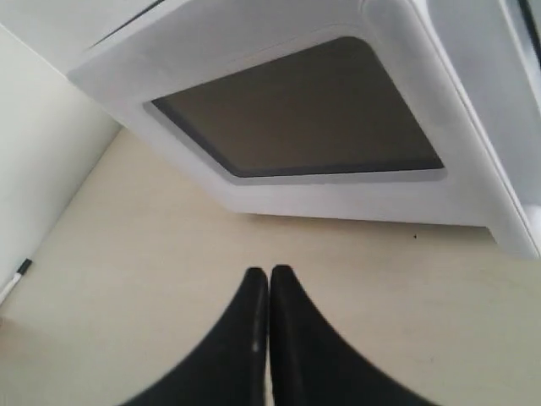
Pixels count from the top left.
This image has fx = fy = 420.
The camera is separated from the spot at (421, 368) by 29.4 centimeters.
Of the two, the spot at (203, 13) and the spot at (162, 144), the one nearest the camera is the spot at (203, 13).
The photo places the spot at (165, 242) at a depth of 60.3 centimeters.
